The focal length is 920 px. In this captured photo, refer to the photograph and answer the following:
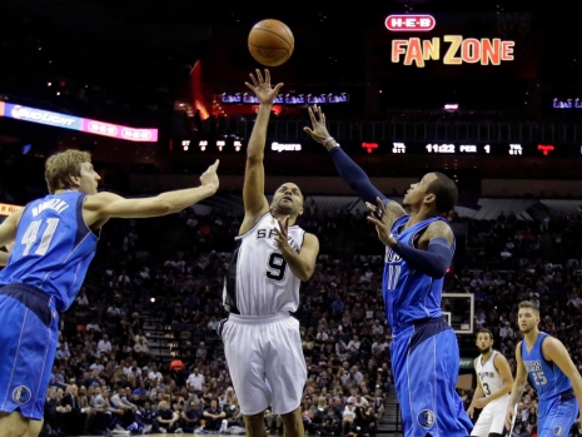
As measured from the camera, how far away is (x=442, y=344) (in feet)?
19.1

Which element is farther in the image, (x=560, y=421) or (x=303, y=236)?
(x=560, y=421)

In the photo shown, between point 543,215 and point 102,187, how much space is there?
16845 mm

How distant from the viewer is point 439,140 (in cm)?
3516

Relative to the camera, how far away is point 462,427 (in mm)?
5714

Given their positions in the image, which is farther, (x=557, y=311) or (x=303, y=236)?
(x=557, y=311)

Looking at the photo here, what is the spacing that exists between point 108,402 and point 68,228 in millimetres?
15529

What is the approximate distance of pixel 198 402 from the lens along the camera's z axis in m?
21.1

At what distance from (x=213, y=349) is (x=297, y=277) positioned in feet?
63.0

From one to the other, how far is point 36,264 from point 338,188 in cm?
3203

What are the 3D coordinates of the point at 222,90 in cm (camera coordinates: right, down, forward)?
(-311, -578, 4183)

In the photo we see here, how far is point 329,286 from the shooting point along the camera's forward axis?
95.7 feet

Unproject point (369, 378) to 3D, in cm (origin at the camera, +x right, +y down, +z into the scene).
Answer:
(198, 403, 2321)

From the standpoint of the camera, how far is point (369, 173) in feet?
123

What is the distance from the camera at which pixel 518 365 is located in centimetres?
966

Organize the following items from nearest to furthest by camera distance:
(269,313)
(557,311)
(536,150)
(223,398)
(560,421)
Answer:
(269,313) < (560,421) < (223,398) < (557,311) < (536,150)

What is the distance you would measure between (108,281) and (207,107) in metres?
14.5

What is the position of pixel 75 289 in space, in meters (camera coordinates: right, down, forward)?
(-1.30, 0.43, 5.59)

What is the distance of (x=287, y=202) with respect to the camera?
6836 mm

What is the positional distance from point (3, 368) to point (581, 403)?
5249 mm

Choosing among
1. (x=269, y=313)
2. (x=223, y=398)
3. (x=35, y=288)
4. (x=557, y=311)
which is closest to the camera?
(x=35, y=288)

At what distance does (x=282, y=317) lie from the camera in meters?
6.84

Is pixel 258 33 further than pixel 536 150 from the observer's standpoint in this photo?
No
